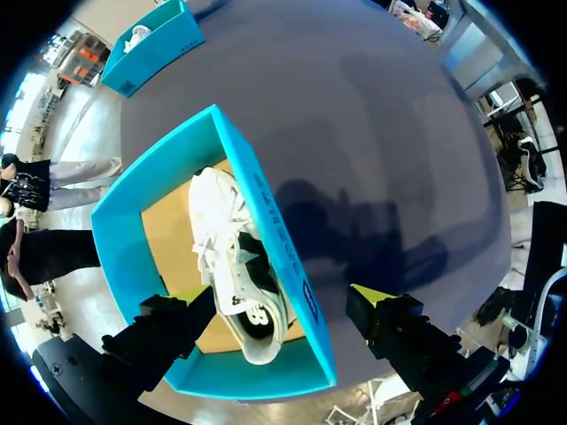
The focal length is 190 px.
the white shoe @ (232, 266) distance from lens:
8.4 inches
spatial distance point (154, 112) to point (296, 150):
14.9 inches
point (154, 112)/point (233, 358) farther from lens:
point (154, 112)
